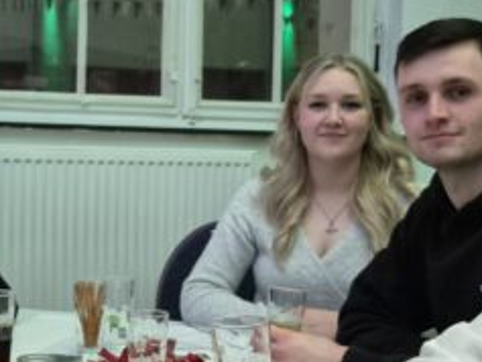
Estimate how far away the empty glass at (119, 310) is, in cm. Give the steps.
Edge pixels: (121, 277), (113, 352)
Actual span ≈ 14.7 cm
Apparent span = √((121 − 113)² + (352 − 277)²) = 75 px
Focal length ≈ 840 px
Depth = focal length × actual span / apparent span = 840 × 14.7 / 75 = 164.6 cm
